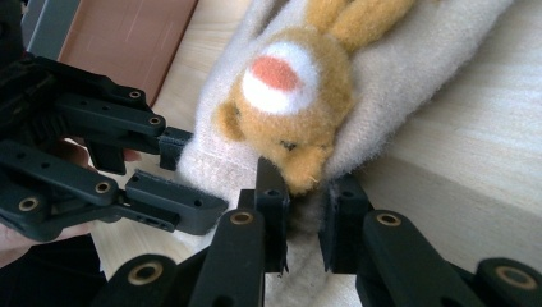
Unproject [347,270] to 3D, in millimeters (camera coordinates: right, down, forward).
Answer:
(21, 32, 76)

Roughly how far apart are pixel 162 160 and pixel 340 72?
0.336ft

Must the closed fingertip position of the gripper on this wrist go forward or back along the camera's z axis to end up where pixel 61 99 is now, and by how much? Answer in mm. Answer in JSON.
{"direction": "forward", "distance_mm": 20}

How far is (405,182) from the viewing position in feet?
0.326

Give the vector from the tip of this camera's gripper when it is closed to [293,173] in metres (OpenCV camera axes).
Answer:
(-0.002, 0.000, -0.027)

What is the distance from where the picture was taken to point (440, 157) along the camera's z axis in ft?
0.308

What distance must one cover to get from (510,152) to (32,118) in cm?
18.5

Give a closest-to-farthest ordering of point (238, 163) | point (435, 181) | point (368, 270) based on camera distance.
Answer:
point (368, 270) < point (435, 181) < point (238, 163)

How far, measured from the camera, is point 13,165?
0.340 ft

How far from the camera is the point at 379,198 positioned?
0.104 meters

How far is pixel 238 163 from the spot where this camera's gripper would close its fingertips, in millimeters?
22

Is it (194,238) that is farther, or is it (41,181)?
(194,238)

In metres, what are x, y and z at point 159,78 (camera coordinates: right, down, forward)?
(-0.097, -0.065, 0.240)

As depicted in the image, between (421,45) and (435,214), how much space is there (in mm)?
54

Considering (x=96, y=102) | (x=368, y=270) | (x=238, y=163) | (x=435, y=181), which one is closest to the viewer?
(x=368, y=270)

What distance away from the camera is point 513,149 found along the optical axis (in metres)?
0.082

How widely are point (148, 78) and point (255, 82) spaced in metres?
0.177

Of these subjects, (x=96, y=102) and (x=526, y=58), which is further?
(x=96, y=102)

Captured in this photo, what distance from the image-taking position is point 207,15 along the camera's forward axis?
224 millimetres

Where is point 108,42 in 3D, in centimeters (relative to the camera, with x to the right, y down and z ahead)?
(-11.9, -8.1, 20.1)

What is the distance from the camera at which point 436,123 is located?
0.097 metres

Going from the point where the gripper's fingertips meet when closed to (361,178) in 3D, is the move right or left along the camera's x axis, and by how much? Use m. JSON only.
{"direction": "right", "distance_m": 0.025}

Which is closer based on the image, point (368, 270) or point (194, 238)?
point (368, 270)

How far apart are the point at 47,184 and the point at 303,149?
9.7cm

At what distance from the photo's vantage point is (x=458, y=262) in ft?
0.277

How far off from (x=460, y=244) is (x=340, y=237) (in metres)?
0.042

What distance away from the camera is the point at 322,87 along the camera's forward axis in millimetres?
77
